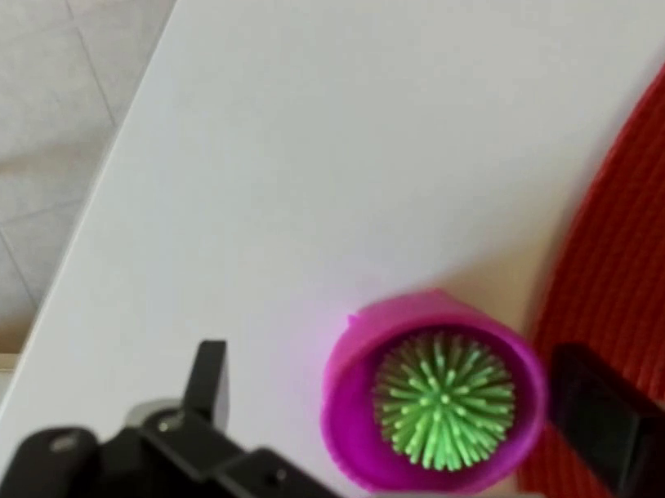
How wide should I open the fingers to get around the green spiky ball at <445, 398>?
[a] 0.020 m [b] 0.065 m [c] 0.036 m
c
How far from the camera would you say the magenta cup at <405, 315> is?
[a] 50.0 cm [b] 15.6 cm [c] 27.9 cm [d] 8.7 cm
b
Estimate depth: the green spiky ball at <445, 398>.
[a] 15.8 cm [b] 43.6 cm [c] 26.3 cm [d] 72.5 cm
a
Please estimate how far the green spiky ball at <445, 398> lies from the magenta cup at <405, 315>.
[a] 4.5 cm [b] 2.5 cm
b
